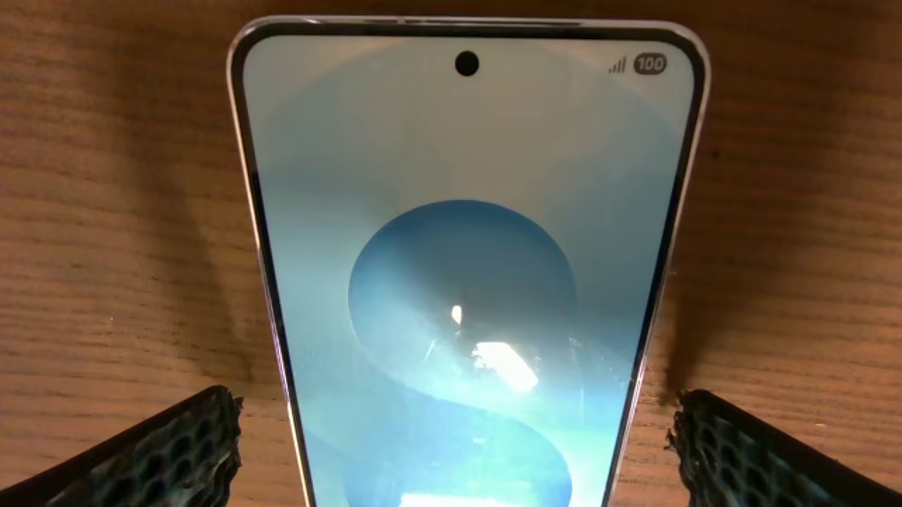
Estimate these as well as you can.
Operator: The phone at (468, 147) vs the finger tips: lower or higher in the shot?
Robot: Higher.
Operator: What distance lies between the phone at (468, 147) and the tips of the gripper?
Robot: ~5.6 cm.
